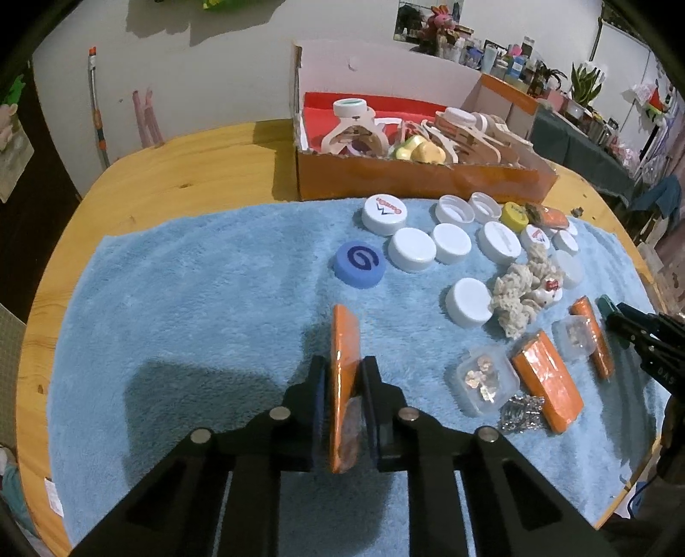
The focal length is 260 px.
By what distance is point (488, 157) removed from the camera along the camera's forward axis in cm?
21.1

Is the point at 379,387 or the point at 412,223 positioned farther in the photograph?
the point at 412,223

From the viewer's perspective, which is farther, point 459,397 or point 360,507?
point 459,397

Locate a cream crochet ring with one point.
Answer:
[522, 291]

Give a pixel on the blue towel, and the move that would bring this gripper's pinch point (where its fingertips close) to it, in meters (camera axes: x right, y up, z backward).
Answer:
[192,300], offset (-0.093, 0.033, -0.014)

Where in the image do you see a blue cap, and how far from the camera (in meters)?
[359, 266], 0.152 meters

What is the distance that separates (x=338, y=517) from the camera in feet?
0.304

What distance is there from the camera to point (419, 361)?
0.449 feet

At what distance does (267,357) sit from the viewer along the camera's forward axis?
13.1 cm

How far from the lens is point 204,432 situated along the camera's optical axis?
6.3 centimetres

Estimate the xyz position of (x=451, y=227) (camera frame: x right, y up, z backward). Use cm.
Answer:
(7.9, 5.1, -17.6)

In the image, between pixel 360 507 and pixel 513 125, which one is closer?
pixel 360 507

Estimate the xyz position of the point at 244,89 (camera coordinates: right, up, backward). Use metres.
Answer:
(-0.414, 0.876, -0.792)

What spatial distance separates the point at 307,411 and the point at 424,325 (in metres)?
0.093

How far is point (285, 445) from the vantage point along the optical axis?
2.61 inches

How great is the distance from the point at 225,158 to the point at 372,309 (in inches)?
9.00

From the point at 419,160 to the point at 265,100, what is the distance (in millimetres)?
1088

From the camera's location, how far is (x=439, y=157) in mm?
175

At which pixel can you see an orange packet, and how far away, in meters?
(344, 330), 0.114 meters

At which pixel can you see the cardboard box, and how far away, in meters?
[407, 184], 0.187 meters

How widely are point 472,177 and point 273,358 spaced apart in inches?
7.98

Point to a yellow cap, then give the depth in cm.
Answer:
[513,211], 19.8 cm

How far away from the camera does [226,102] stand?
0.813 meters
